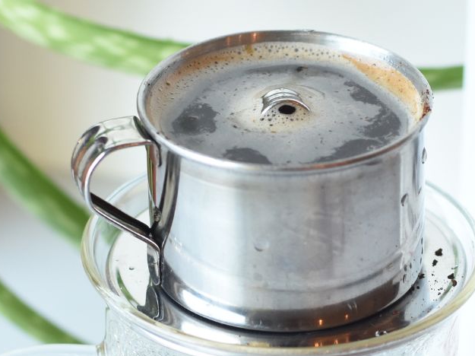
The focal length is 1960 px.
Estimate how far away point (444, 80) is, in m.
0.596
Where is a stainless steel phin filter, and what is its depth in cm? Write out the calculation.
Pixel: (277, 179)
Endpoints: (74, 150), (422, 198)
Span in pixels = √((422 - 74)² + (198 - 150)²) = 351 px
Real span ≈ 8.0 cm
Depth = focal length × real span / span in pixels = 1960 × 8.0 / 351 = 44.7 cm
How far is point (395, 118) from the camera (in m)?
0.454
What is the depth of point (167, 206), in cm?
45.2
